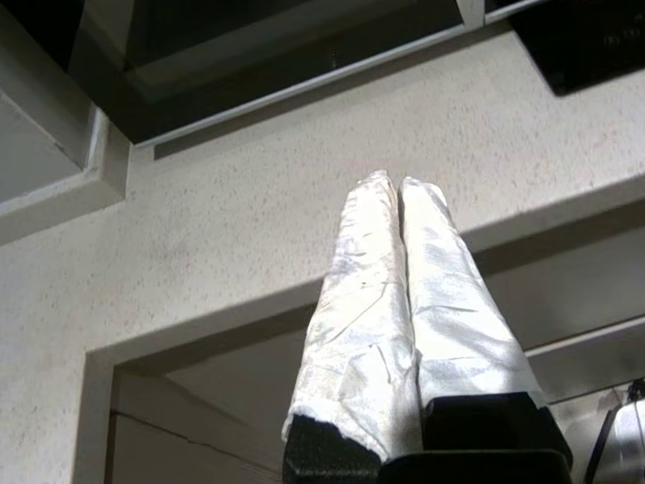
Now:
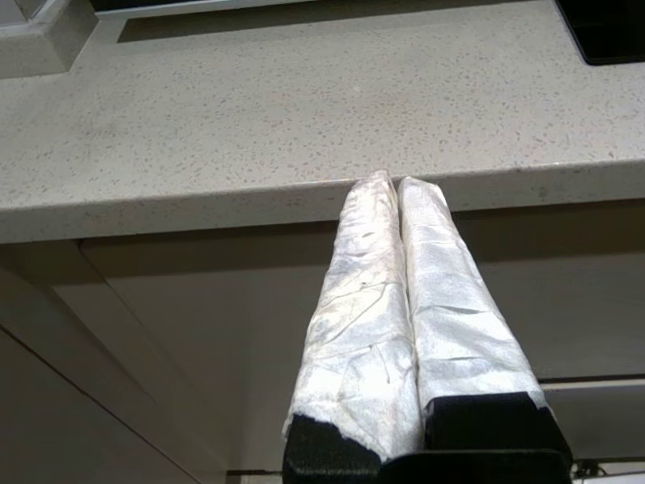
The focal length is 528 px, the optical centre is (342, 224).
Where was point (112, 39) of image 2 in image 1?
[149, 157]
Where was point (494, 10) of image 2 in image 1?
[465, 57]
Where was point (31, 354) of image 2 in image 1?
[166, 432]
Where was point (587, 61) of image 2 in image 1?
[556, 94]
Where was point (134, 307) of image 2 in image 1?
[233, 372]
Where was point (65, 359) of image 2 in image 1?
[189, 425]
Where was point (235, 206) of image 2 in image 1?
[304, 293]
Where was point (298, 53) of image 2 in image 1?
[312, 140]
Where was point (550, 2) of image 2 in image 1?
[512, 35]
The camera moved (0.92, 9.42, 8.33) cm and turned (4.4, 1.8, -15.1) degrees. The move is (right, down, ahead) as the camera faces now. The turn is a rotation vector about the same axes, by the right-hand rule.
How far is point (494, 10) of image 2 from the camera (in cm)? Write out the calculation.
Match in image 1: (465, 57)
Lens distortion: small
With the camera's turn undone = (465, 57) rotated by (-4.4, -1.8, 15.1) degrees = (479, 136)
Parallax in y = 136 − 10 = 126 px
Pixels from centre = 136 − 224 = -88 px
Depth = (focal length × move down − pixels from centre × move ahead) ÷ parallax = (528 × 9.42 − (-88) × 8.33) ÷ 126 = (4973.76 − (-733.04)) ÷ 126 = 5706.8 ÷ 126 = 45.3 cm
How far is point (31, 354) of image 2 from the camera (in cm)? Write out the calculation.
Match in image 1: (166, 432)
Lens distortion: small
With the camera's turn undone = (166, 432) rotated by (-4.4, -1.8, 15.1) degrees = (86, 424)
Parallax in y = 424 − 354 = 70 px
Pixels from centre = 424 − 224 = 200 px
Depth = (focal length × move down − pixels from centre × move ahead) ÷ parallax = (528 × 9.42 − 200 × 8.33) ÷ 70 = (4973.76 − 1666) ÷ 70 = 3307.76 ÷ 70 = 47.3 cm
